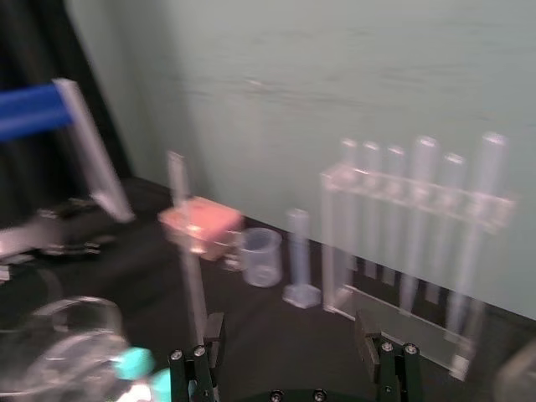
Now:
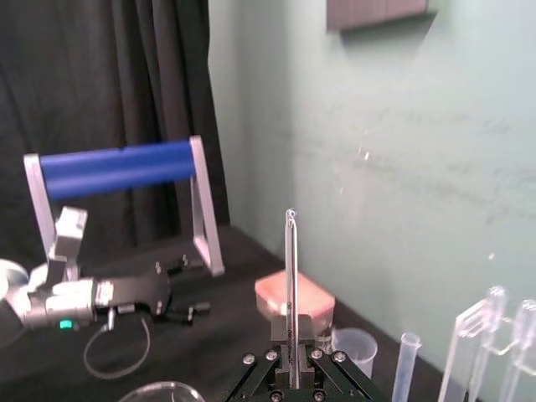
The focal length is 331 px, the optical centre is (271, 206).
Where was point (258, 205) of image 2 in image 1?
[164, 159]
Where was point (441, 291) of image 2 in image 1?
[339, 196]
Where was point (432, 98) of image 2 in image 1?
[301, 11]
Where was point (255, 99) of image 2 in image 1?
[134, 43]
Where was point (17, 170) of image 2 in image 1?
out of view
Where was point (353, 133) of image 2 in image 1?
[238, 61]
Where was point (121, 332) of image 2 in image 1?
[25, 293]
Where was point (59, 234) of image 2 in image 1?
out of view
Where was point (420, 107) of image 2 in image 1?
[292, 22]
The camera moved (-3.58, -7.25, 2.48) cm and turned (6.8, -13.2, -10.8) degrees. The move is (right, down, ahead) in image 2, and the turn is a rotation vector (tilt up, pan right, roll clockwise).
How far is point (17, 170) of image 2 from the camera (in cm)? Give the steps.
Same point in image 1: out of view, so can't triangulate
Estimated depth ≈ 114.3 cm
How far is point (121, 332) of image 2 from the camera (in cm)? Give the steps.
Same point in image 1: (25, 293)
Lens distortion: small
Without the rotation = (25, 293) rotated by (-6.8, 13.2, 10.8) degrees = (109, 285)
Disparity in y = 285 - 332 = -47 px
Pixels from centre = 285 - 206 = 79 px
Depth = (focal length * move down - pixels from centre * move ahead) / disparity = (331 * (-7.25) - 79 * 2.48) / (-47) = (-2399.75 - 195.92) / (-47) = -2595.67 / (-47) = 55.2 cm
